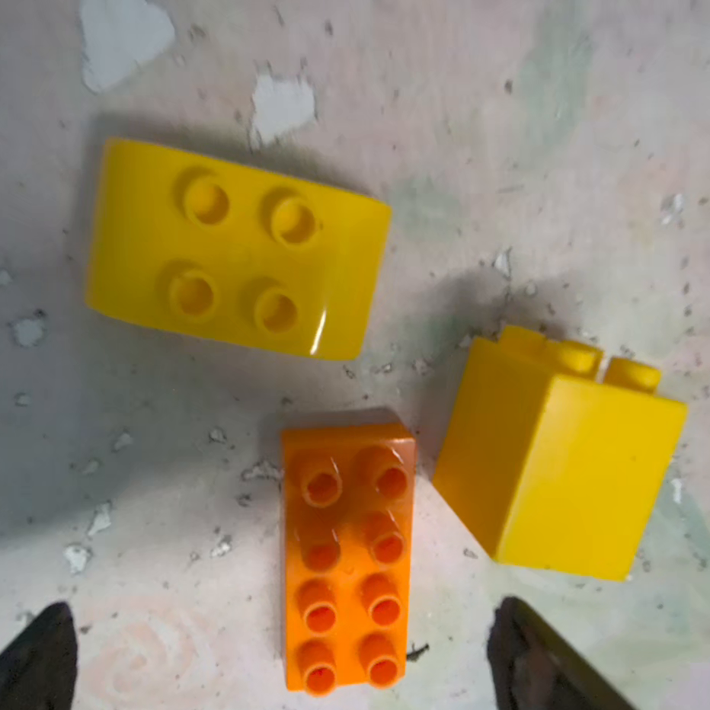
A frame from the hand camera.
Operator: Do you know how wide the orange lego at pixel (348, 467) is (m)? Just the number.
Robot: 0.030
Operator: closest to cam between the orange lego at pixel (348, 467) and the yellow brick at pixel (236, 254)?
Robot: yellow brick
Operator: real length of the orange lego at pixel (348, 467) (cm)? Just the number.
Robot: 6.2
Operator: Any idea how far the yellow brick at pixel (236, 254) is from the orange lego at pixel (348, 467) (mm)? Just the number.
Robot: 55
